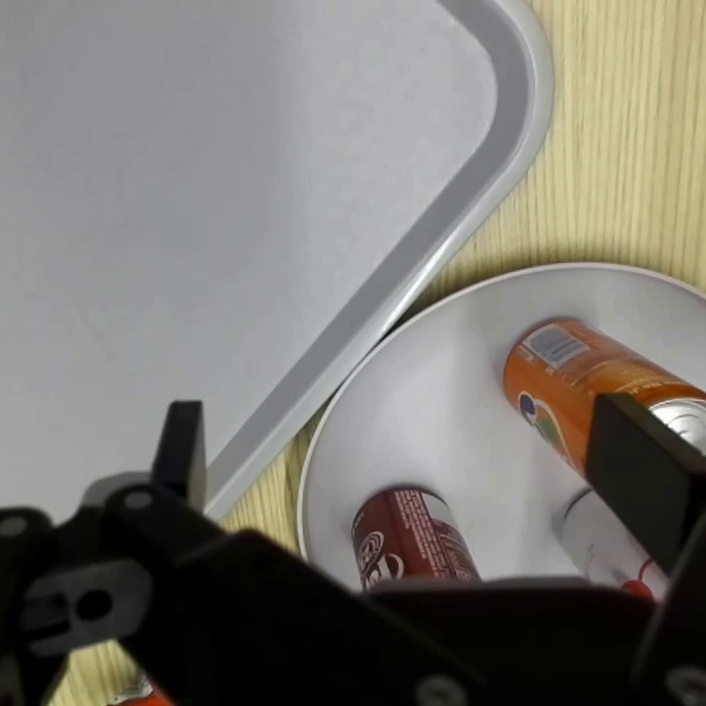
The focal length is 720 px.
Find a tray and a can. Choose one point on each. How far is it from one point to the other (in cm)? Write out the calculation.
Tray: at (18, 217), depth ≈ 33.1 cm
Can: at (406, 535), depth ≈ 34.9 cm
Offset across the image ≈ 23.8 cm
Depth offset = 34.9 - 33.1 = 1.8 cm
Total distance = √(offset across the image² + depth offset²) = √(23.8² + 1.8²) = 23.9 cm
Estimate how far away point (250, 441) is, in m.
0.37
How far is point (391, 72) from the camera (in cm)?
31.8
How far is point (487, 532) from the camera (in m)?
0.41
